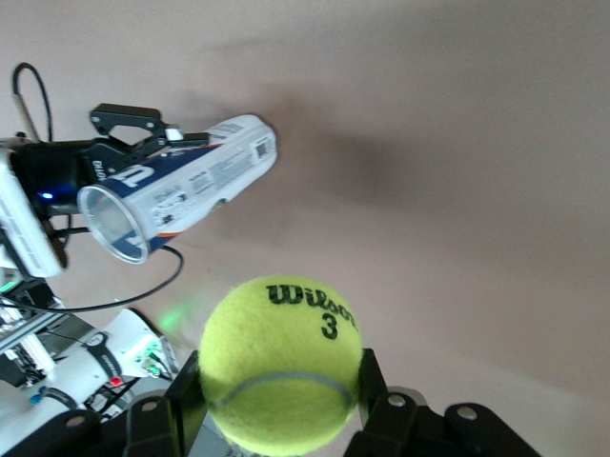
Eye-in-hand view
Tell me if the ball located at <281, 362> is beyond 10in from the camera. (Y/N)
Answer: N
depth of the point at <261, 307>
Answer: ~5.2in
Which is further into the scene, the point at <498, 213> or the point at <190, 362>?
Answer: the point at <498, 213>
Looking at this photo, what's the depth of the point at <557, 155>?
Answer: ~11.5in
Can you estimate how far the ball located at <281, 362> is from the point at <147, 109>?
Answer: ~12.6in
